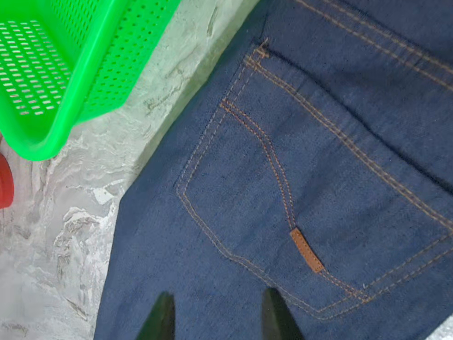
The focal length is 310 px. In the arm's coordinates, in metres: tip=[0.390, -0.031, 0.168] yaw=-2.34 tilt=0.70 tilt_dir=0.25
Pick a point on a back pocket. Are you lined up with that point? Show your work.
Back pocket: at (320, 195)
Going straight down, the gripper lands at: (324, 195)
Error right in the picture ≈ -0.003 m
Error up in the picture ≈ -0.001 m
Picture right, in the arm's axes = (cos(yaw), sin(yaw)) = (cos(-2.34), sin(-2.34)) = (-0.696, -0.718)
Picture up, in the arm's axes = (-sin(yaw), cos(yaw)) = (0.718, -0.696)
Move = error right * picture right + error up * picture up = -0.003 * (-0.696, -0.718) + (-0.001) * (0.718, -0.696) = (0.001, 0.003) m
Goal = tip + move = (0.390, -0.031) + (0.001, 0.003) = (0.391, -0.028) m
Distance to move = sqrt(0.001^2 + 0.003^2) = 0.003 m
Lined up (within 0.02 m)? 0.003 < 0.02, so yes
